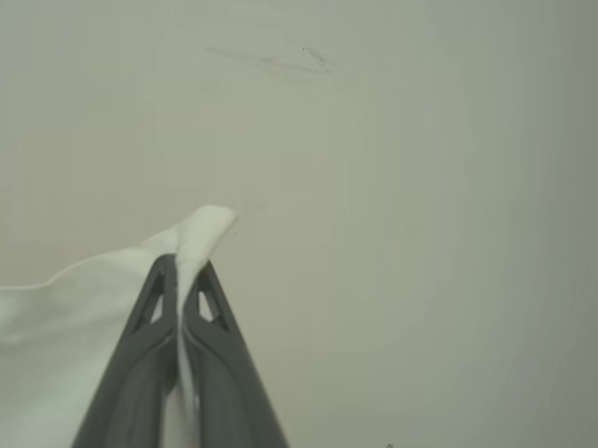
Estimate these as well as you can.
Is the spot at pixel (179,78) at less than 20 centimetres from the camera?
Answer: no
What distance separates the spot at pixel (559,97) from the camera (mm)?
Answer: 376 millimetres
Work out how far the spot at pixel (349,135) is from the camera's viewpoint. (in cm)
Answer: 36.5 centimetres
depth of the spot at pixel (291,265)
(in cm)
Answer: 37.7 centimetres
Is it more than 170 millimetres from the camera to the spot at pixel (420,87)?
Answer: yes
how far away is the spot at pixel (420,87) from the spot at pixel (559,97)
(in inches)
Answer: 4.0 inches
